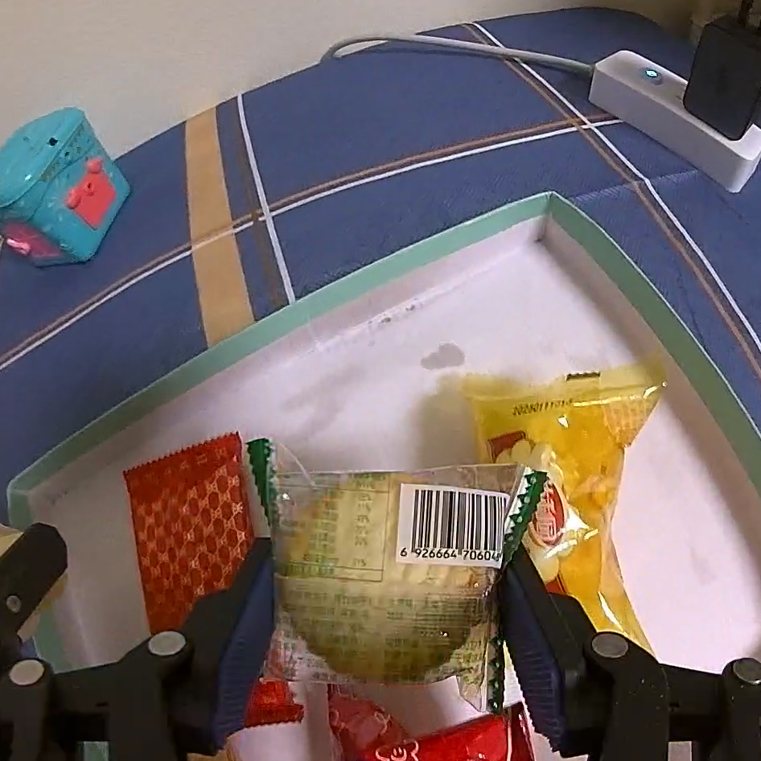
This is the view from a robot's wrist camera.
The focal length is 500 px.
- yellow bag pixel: (567, 480)
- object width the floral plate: Floral plate not visible.
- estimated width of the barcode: 0.9 inches.
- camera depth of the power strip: 8.3 inches.
